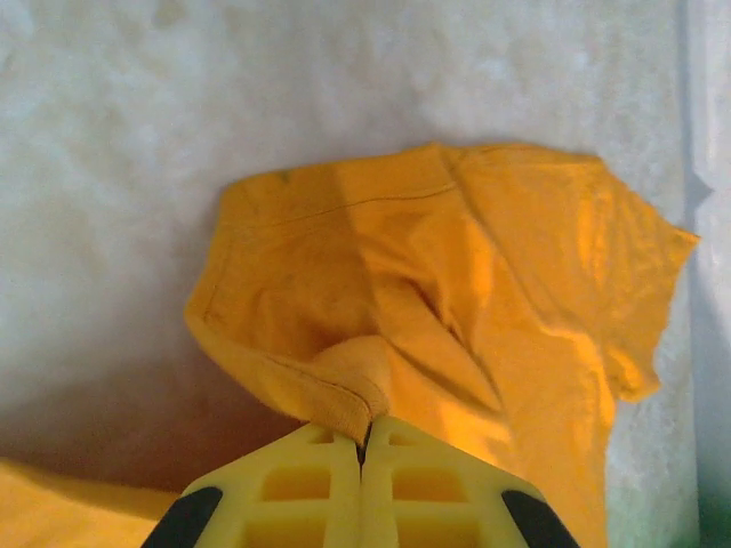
Would you say the spot at pixel column 58, row 18 or the spot at pixel column 706, row 42 is farther from the camera?
Options: the spot at pixel column 706, row 42 | the spot at pixel column 58, row 18
the spot at pixel column 706, row 42
Tell me which of the spot at pixel column 351, row 482 and the spot at pixel column 661, row 249 is more distant from the lens.
Options: the spot at pixel column 661, row 249 | the spot at pixel column 351, row 482
the spot at pixel column 661, row 249
Along the viewing direction, how far away is the spot at pixel column 130, row 462?
Options: 7 in | 11 in
7 in
Range to the spot at pixel column 482, row 242?
Options: 9 in | 42 in | 20 in
9 in
i need the depth for the spot at pixel column 573, row 526
Options: 54 in | 15 in | 104 in | 28 in
15 in
